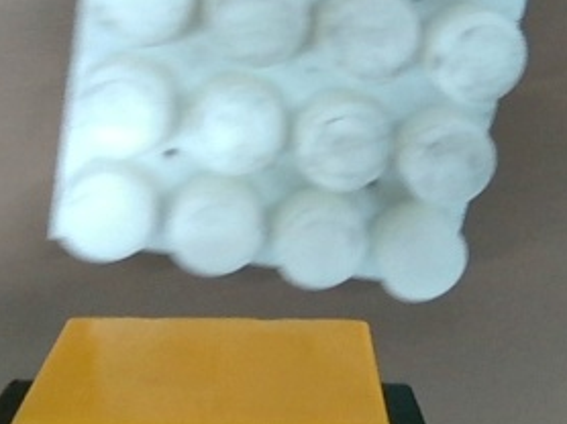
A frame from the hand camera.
What distance is the yellow block at (196, 406) from the camera at? No need to be exact.
14 cm
how much further is the spot at (557, 369) than the spot at (211, 78) from the cam
No need to be exact.
7 cm
Could you work out the distance between the spot at (241, 149) and the yellow block at (196, 406)? No need to be exact.
10 cm
The spot at (482, 325) is less than 50 cm from camera, true?
yes
Which is the more distant of the spot at (423, 386) and the spot at (241, 149)?
the spot at (423, 386)
Is the spot at (533, 233) less than 15 cm from the camera?
no
distance camera the spot at (512, 141)
No need to be exact.
25 cm
